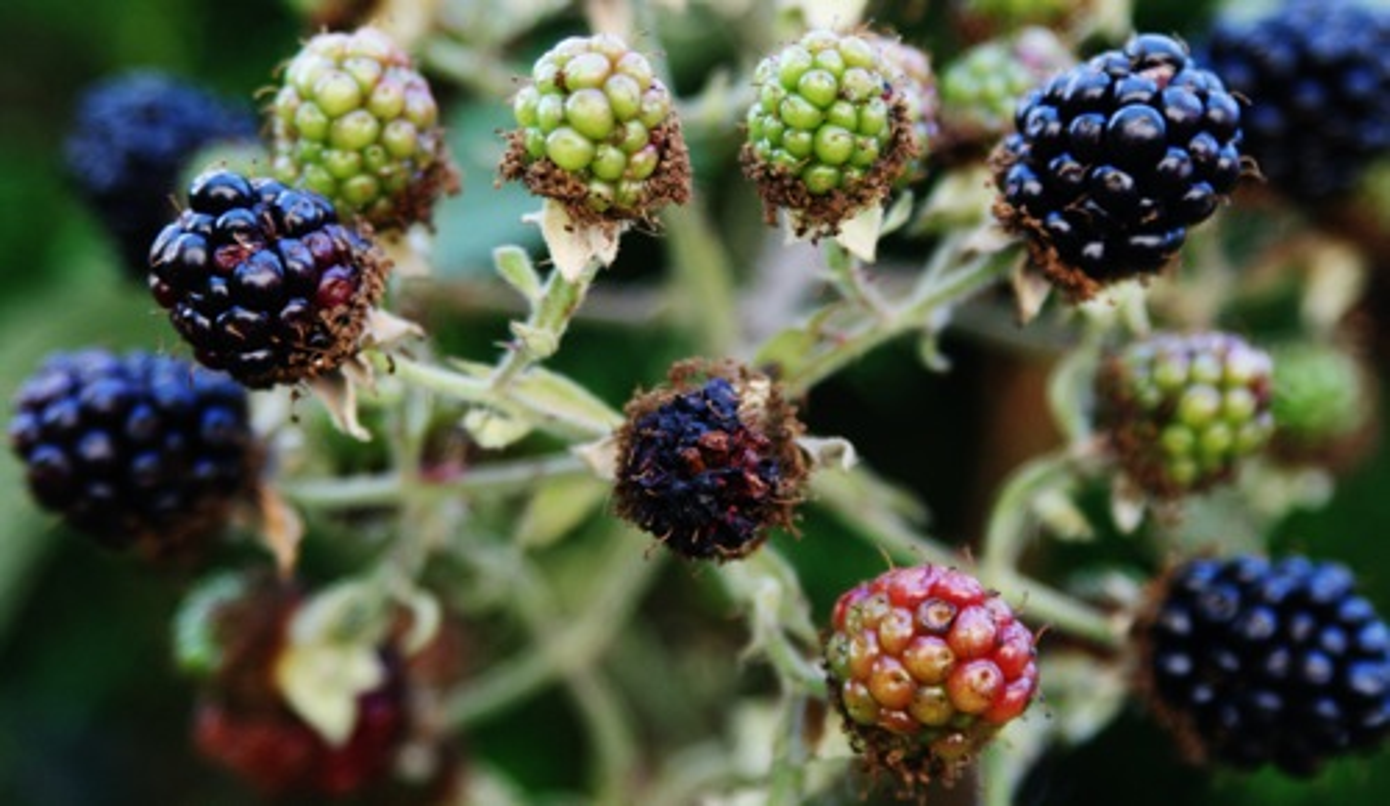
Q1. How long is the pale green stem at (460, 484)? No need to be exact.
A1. 2 centimeters

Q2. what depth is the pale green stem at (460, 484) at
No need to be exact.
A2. 18 centimeters

